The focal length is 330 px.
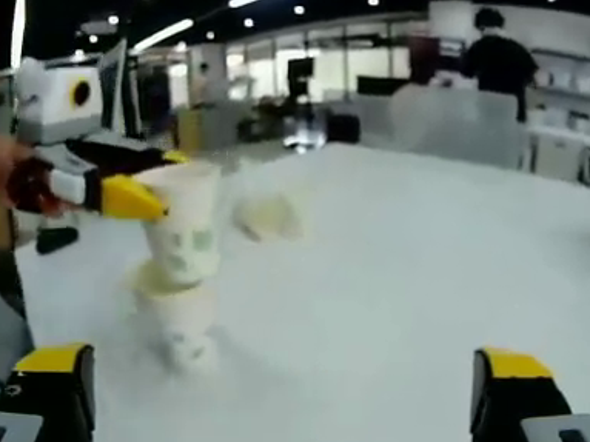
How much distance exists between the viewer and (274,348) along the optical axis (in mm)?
304

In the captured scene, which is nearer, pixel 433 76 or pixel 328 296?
pixel 328 296

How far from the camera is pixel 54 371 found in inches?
2.73

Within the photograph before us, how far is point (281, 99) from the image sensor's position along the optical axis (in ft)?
17.624

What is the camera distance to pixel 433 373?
10.09 inches

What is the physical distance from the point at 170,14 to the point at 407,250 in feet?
19.073

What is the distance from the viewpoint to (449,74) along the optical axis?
102.98 inches

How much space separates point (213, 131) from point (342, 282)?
5.230m

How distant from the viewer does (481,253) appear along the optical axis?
44.7cm

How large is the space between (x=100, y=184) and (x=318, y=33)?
5843 mm

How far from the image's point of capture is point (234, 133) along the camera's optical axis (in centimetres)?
537.3

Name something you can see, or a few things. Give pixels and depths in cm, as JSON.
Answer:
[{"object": "cup", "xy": [181, 231], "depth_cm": 21.9}, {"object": "tabletop", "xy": [418, 296], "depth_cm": 36.7}]

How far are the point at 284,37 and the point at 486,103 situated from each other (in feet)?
16.589

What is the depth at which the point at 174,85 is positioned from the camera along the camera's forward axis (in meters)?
5.244

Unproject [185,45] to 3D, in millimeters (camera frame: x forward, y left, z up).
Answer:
(5009, 1943, 3159)

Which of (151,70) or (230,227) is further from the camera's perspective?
(151,70)

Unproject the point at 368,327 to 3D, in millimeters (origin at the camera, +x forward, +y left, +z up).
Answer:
(325, -78, -112)

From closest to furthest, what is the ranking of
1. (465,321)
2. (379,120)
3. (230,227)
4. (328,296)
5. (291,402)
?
(291,402) → (465,321) → (328,296) → (230,227) → (379,120)
